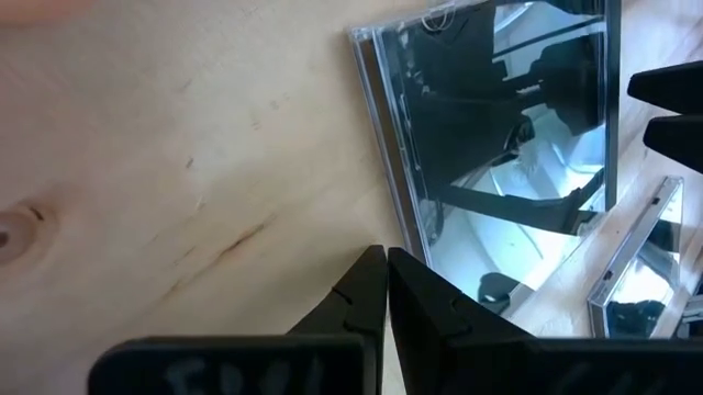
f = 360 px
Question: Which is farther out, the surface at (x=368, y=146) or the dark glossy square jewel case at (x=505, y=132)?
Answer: the dark glossy square jewel case at (x=505, y=132)

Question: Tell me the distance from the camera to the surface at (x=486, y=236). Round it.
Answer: ~0.13 m

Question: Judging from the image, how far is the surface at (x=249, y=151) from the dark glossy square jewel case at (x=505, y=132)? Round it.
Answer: ~0.09 m

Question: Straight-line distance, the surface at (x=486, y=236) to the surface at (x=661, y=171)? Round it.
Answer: ~0.22 m

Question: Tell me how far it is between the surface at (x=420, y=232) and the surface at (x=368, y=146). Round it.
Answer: ~0.03 m

